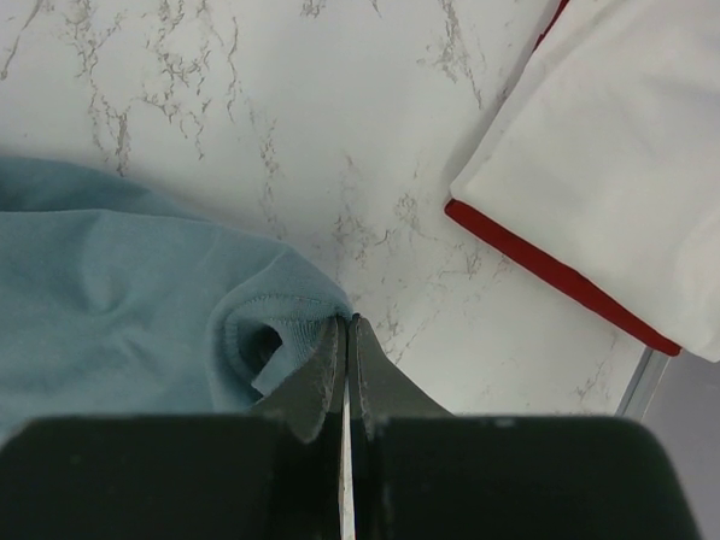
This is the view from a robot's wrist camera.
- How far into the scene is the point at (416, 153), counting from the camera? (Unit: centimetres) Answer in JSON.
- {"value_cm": 34.6}
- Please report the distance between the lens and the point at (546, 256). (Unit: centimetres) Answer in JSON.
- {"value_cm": 34.4}
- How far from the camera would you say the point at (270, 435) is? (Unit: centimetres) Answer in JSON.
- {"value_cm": 3.4}
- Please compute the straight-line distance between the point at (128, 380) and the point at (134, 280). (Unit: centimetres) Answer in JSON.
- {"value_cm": 6.2}
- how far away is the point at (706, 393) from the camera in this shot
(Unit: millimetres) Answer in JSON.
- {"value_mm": 412}
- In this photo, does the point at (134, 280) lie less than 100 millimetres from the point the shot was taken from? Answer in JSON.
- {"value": false}
